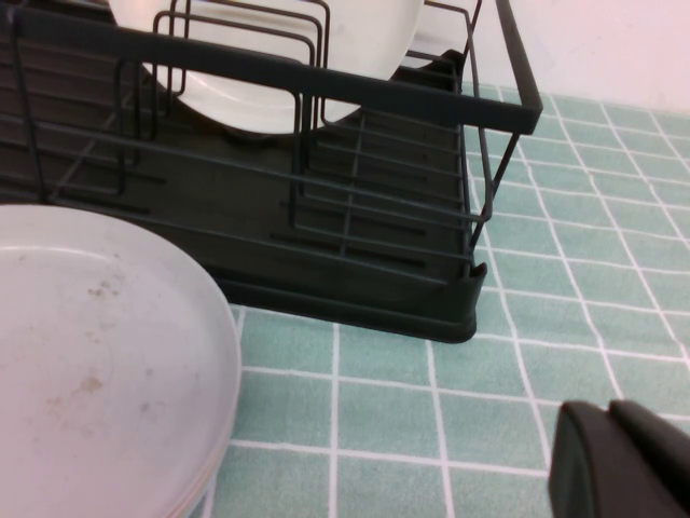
please estimate depth for the surface at <499, 366>
A) 14.0cm
B) 22.2cm
C) 35.3cm
D) 56.0cm
C
What distance separates the surface at <431, 180> from the camera?
A) 44.8cm
B) 22.5cm
C) 5.7cm
D) 11.3cm
A
Report the point-to-point distance between the surface at <347, 369> and the surface at <499, 366>.
A) 1.8cm
B) 3.9cm
C) 18.1cm
D) 8.4cm
D
Give me the range from the camera to the surface at <347, 369>.
A) 33.4cm
B) 13.4cm
C) 21.2cm
A
what depth is the surface at <107, 303> at
A) 30.0cm
B) 62.5cm
A
Is the surface at <612, 190> farther from the camera than the surface at <543, 308>?
A) Yes
B) No
A
